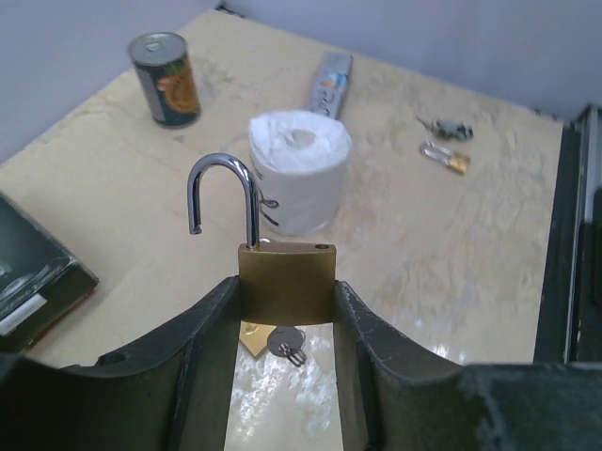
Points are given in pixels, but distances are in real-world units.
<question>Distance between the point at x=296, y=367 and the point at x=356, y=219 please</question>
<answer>8 inches.</answer>
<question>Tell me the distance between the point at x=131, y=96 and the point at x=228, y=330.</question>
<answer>23 inches.</answer>
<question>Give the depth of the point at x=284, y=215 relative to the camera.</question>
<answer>17 inches.</answer>
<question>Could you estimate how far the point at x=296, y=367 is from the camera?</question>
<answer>15 inches.</answer>
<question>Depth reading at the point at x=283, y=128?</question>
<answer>15 inches.</answer>
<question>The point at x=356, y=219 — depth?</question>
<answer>19 inches.</answer>
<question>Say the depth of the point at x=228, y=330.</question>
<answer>5 inches.</answer>
